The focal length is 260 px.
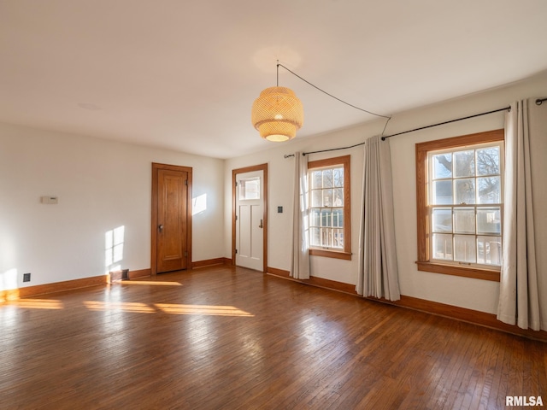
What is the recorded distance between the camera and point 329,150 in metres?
4.51

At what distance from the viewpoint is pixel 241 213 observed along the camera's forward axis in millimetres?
6250

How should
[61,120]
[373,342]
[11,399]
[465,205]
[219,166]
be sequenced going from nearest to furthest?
[11,399] < [373,342] < [465,205] < [61,120] < [219,166]

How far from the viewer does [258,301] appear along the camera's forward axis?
3.83 metres

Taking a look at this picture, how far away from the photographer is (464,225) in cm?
322

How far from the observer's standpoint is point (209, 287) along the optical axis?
4516 millimetres

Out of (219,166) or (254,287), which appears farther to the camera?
(219,166)

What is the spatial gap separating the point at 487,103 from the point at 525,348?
2612mm

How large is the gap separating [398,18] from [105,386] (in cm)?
349

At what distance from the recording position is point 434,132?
3383 millimetres

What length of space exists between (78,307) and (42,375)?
167 centimetres

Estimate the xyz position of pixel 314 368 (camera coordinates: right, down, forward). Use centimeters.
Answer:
(34, 139, 220)

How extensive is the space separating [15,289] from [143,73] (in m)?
4.01

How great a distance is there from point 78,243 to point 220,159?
351cm

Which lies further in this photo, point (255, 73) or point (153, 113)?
point (153, 113)

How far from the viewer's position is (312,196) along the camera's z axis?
4.82 metres

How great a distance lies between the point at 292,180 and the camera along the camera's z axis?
5129 mm

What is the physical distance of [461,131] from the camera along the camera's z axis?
3172 millimetres

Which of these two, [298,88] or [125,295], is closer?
[298,88]

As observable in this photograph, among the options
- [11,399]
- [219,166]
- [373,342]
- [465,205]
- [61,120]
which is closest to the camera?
[11,399]

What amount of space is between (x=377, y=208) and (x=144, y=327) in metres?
3.34

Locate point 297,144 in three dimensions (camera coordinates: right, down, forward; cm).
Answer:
(46, -118, 506)

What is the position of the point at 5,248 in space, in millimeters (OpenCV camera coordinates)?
(-4084, 671, 3947)
